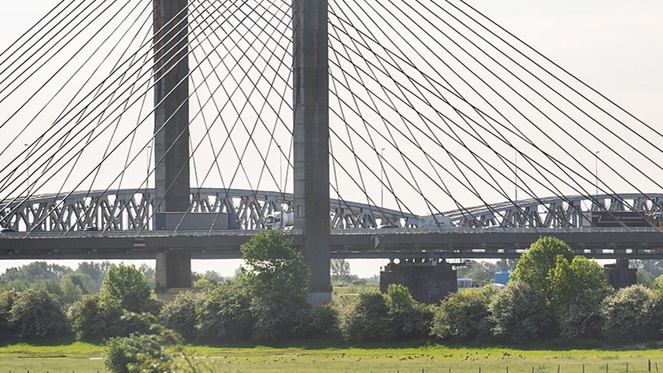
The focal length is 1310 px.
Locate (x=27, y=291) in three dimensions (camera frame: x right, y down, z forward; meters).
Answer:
(-18.31, 6.43, 81.77)

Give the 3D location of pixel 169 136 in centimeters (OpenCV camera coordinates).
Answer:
(-930, -287, 7755)

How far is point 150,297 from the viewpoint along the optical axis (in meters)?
79.9

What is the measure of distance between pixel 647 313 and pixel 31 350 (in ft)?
115

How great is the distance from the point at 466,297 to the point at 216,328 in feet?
47.8

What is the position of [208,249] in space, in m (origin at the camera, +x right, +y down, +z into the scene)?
(-7.43, 3.88, 80.79)

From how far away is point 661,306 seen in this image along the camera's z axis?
66.4 metres

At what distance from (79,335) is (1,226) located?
26.0ft

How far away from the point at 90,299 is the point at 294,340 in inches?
628

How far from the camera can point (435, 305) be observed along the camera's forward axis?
3037 inches

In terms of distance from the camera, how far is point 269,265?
73.3m

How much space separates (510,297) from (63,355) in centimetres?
2475

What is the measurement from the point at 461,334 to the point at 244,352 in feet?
42.2

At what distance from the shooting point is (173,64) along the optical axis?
76.2 metres

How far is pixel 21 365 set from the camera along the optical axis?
6846cm

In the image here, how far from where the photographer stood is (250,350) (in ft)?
224

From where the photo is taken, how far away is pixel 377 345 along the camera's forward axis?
234 ft

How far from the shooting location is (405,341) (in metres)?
72.6
